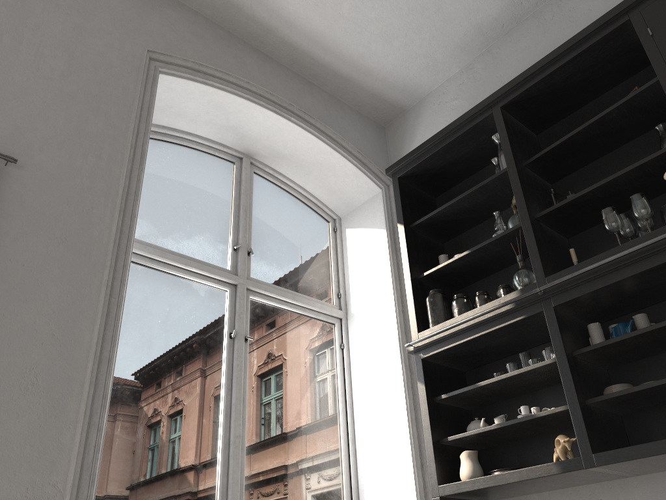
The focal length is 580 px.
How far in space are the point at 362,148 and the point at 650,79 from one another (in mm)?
1974

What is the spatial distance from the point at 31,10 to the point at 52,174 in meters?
0.94

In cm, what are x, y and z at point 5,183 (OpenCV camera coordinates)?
(-136, -30, 240)

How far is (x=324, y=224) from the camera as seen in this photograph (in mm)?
4509

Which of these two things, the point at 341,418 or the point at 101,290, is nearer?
the point at 101,290

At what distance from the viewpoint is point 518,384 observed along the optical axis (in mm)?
2869

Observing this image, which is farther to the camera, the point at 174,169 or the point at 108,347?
the point at 174,169

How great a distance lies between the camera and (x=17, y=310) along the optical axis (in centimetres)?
223

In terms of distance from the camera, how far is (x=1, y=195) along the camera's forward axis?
237 centimetres

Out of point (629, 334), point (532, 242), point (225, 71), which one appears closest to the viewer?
point (629, 334)

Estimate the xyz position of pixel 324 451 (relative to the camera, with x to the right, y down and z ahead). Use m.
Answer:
(-0.05, 1.22, 3.58)

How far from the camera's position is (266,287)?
3.76 meters

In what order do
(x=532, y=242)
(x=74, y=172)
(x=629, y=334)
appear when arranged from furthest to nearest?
(x=532, y=242) → (x=74, y=172) → (x=629, y=334)

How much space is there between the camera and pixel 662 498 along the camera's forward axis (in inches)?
95.7

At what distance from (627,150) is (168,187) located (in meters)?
2.65

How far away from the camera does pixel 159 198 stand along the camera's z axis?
3.54 meters

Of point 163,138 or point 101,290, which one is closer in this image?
point 101,290

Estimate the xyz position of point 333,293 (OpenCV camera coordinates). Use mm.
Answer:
(2, 286, 4236)

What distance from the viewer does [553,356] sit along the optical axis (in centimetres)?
270

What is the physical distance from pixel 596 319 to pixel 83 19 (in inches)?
120

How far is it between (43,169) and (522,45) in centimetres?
303

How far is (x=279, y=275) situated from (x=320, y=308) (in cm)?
37

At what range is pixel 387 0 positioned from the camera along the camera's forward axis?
147 inches
